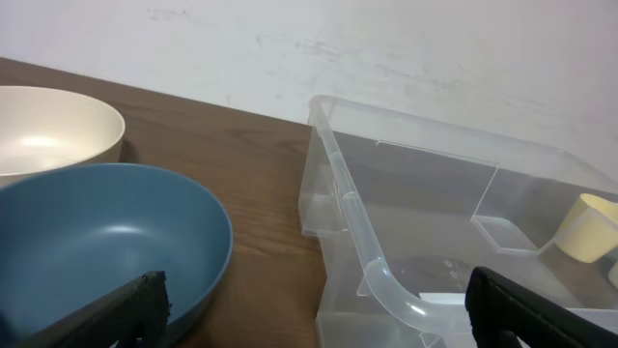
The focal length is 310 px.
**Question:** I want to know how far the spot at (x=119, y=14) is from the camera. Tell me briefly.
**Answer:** About 48.6cm from the camera.

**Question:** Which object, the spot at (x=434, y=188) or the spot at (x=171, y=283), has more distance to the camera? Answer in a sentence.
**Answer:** The spot at (x=434, y=188) is deeper.

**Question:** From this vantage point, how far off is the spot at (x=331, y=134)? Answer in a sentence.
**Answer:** That's 26.4cm.

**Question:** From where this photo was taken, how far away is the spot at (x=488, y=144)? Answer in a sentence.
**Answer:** It's about 39.9cm away.

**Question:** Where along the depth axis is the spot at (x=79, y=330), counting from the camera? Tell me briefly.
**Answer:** 6.1cm from the camera.

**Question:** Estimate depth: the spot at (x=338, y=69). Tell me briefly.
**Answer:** Around 54.5cm.

